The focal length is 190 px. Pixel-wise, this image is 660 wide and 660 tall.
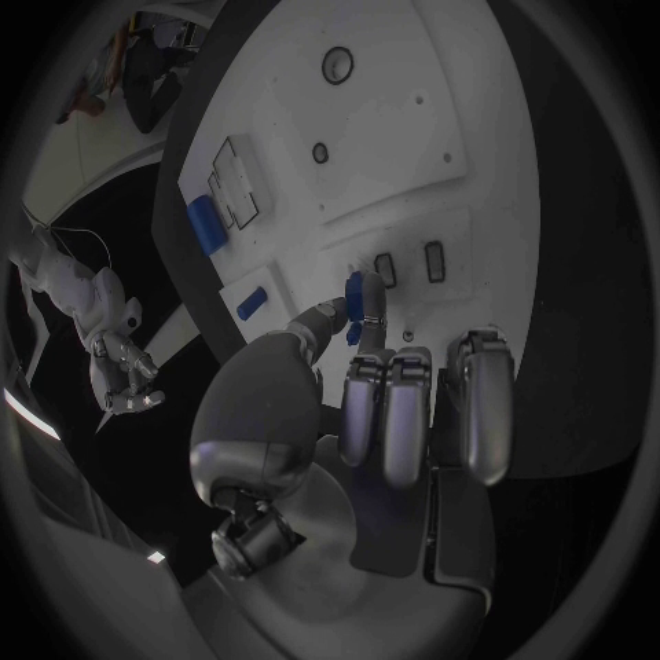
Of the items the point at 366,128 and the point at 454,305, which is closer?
the point at 366,128

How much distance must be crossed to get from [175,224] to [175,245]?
0.061m

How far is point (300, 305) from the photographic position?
21.5 centimetres

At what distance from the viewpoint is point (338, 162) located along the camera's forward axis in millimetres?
106

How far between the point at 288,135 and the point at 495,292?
17.9 cm

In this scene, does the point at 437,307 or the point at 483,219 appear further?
the point at 437,307

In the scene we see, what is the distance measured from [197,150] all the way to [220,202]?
78mm

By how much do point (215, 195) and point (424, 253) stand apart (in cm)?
22.1

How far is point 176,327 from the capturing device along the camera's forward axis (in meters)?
1.140

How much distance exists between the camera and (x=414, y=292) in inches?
5.17

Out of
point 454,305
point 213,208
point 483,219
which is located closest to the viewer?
point 483,219

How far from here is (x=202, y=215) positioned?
178 mm

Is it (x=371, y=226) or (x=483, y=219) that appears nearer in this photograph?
(x=483, y=219)

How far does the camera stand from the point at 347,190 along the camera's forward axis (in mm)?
115

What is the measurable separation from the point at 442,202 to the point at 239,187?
0.576 ft

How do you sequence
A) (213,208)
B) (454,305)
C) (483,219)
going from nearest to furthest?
(483,219), (454,305), (213,208)

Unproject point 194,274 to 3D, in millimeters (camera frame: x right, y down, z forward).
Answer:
(-306, -101, 342)

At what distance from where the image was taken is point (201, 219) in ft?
0.588

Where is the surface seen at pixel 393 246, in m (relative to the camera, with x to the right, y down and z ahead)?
(0.042, -0.047, 0.121)

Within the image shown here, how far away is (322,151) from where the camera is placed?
4.20 inches

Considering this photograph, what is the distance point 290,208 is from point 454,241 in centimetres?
13.2

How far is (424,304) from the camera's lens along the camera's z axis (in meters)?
0.140

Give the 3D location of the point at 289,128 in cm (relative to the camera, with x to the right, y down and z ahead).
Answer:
(-3.3, -12.2, 10.7)
